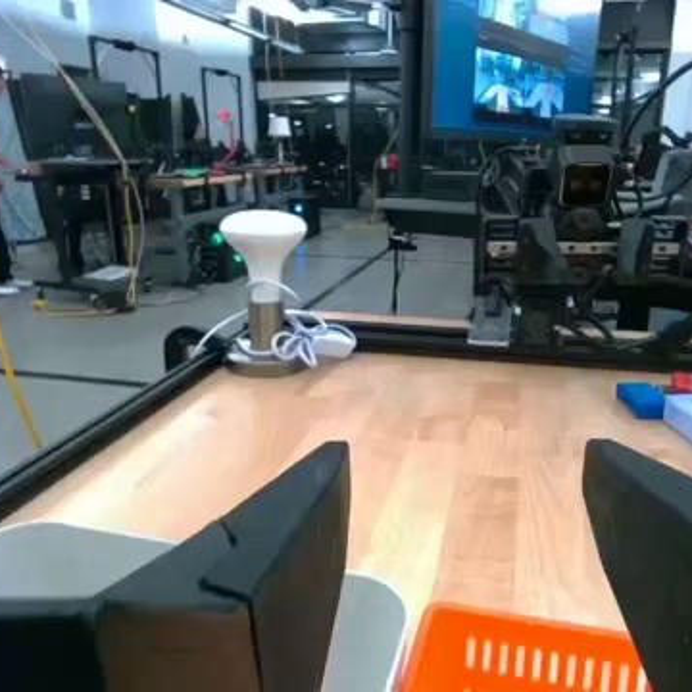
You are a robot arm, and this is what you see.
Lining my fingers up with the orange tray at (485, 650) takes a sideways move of 2.2 cm to the right.
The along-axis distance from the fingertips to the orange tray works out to 10.2 cm.
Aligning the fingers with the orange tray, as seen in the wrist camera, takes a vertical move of 14.7 cm down.
